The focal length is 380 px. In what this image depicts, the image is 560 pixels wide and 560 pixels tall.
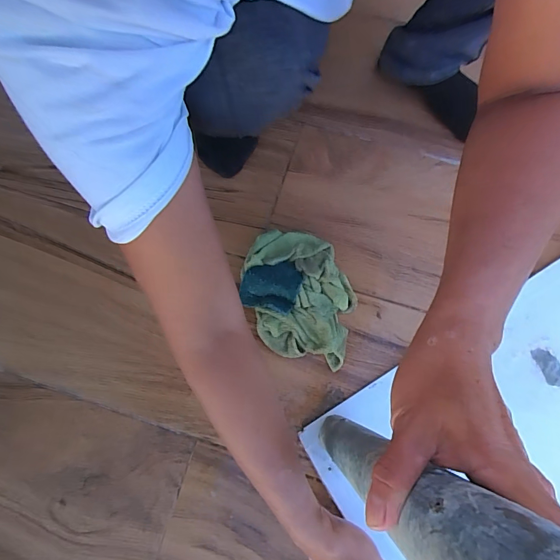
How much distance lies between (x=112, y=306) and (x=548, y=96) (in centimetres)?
49.5

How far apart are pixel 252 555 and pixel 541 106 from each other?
501 millimetres

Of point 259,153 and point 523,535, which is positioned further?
point 259,153

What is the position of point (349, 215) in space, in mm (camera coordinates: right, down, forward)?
(101, -94, 548)

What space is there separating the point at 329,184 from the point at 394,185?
97mm

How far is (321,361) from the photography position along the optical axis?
482mm

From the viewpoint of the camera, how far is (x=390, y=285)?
0.51m

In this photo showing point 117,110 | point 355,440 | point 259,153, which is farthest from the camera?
point 259,153

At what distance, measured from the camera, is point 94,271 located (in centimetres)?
51.1

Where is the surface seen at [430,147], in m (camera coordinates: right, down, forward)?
(0.226, -0.200, 0.574)

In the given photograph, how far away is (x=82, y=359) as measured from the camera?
1.557 ft

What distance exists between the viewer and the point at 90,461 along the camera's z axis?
44.0cm

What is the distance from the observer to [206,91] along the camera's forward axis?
251 mm

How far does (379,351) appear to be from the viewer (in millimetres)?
488

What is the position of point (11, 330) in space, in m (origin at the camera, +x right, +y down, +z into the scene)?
(-0.358, 0.068, 0.492)

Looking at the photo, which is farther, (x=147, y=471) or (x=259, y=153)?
(x=259, y=153)

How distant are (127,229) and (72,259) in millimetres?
326

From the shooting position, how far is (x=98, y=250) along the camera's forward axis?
0.51m

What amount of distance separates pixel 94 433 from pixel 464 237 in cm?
45.6

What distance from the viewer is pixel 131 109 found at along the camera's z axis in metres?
0.20

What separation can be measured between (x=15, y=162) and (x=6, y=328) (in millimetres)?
252

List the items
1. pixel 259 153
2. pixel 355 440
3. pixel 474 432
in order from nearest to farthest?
1. pixel 474 432
2. pixel 355 440
3. pixel 259 153

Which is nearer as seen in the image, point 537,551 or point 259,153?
point 537,551
